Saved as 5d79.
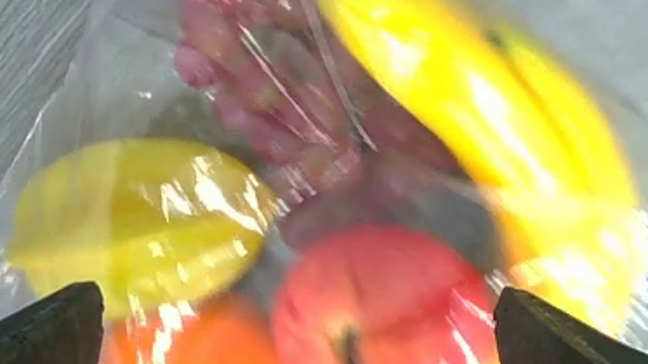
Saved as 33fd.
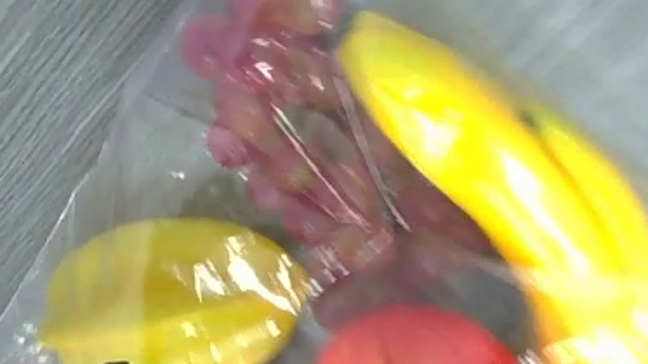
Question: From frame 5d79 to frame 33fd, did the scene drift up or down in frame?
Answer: down

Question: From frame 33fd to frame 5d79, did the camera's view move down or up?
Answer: down

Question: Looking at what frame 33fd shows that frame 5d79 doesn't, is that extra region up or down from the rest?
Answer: up

